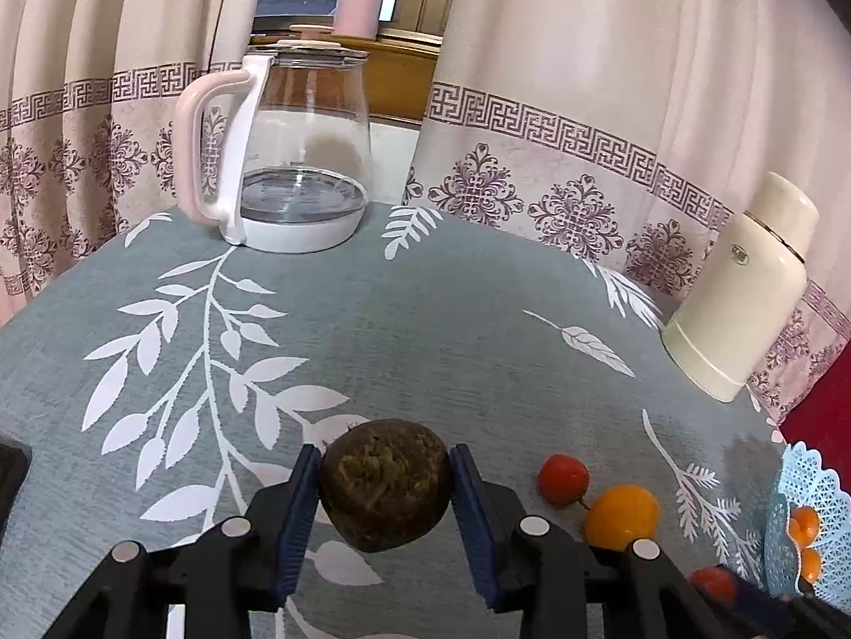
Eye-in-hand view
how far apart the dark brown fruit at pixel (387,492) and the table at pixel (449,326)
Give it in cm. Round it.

19 cm

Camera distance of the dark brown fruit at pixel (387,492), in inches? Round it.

4 in

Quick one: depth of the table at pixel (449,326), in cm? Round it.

28 cm

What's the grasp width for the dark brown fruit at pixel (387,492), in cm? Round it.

4 cm

